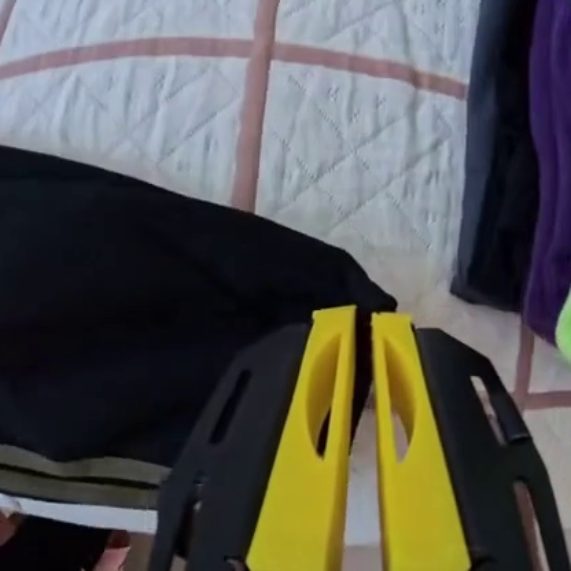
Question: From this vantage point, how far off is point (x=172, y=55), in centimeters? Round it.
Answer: about 20cm

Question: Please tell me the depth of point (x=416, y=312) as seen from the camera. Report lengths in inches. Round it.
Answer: about 8in

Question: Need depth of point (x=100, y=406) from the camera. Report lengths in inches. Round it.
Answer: about 7in

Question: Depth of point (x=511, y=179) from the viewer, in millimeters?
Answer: about 163mm

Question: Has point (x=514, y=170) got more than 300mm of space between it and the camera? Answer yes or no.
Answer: no

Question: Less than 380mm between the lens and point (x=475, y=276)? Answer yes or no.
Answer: yes

